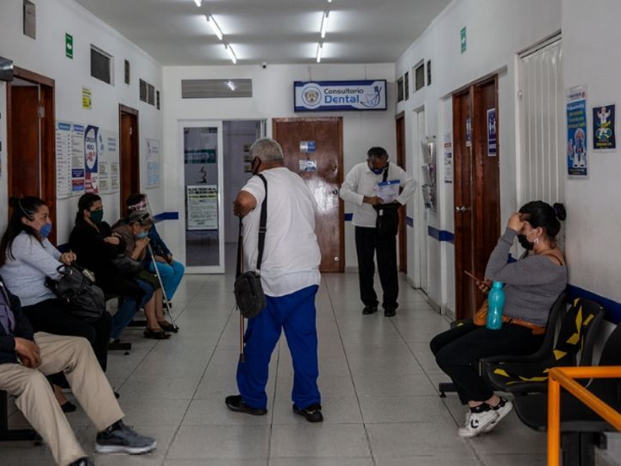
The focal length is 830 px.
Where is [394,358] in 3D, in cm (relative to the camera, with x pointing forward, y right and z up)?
(645, 66, -98)

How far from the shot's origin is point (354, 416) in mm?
4954

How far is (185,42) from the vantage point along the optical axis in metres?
9.71

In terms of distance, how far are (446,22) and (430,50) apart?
90cm

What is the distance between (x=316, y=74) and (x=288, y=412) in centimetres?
767

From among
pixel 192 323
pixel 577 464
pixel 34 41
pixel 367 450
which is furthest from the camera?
pixel 192 323

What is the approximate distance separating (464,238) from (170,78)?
5.91 meters

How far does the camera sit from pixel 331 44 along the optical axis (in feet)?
33.0

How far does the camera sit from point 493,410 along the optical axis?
4.47m

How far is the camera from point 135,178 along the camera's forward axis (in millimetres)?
9977

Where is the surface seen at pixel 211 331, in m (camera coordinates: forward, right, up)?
(7.62, -0.92, -0.91)

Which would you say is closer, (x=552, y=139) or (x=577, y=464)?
(x=577, y=464)

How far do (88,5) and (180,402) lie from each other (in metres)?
4.06

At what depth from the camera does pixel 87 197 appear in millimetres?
6854

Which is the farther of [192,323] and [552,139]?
[192,323]

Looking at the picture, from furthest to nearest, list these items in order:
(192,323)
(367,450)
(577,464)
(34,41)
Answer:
(192,323) > (34,41) > (367,450) > (577,464)

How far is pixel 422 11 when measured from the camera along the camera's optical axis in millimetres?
8119

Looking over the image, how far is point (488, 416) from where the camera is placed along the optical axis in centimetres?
446

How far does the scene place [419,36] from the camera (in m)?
9.65

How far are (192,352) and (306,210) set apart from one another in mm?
2354

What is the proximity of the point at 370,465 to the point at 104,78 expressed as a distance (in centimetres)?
561

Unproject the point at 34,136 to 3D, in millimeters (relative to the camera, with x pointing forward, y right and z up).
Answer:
(6397, -2155, 752)

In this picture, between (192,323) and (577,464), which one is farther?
(192,323)
